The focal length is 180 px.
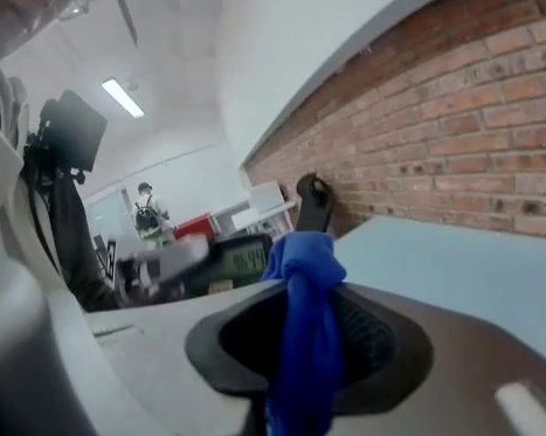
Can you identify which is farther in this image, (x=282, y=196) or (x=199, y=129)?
(x=199, y=129)

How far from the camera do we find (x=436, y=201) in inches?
16.60

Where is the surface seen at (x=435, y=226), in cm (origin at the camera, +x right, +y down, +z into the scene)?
(54.7, 4.6, 44.9)

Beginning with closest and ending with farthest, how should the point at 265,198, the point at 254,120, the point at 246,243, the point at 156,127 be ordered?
the point at 246,243 < the point at 254,120 < the point at 265,198 < the point at 156,127

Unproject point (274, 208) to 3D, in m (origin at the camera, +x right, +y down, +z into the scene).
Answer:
(0.010, -0.093, 1.788)

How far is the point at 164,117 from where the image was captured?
329.1cm

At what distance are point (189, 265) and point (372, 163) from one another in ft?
2.373

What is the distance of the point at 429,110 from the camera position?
32.0 centimetres

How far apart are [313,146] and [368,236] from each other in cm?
65.9

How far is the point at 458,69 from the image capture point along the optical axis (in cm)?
18.8

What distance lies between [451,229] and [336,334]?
605 mm

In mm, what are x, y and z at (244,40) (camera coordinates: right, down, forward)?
(-277, -1257, 931)

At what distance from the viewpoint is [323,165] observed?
0.986m

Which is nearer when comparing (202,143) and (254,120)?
(254,120)

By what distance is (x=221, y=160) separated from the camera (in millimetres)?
3739

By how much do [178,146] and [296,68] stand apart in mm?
3675

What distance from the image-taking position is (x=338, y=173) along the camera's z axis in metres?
0.883

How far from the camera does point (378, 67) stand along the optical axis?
1.292ft

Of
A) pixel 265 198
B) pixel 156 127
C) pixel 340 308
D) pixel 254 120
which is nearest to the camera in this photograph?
pixel 340 308

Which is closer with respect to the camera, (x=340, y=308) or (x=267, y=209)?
(x=340, y=308)

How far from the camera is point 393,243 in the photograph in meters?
0.499

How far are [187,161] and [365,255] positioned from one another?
3.975m

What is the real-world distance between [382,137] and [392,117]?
8.6 cm
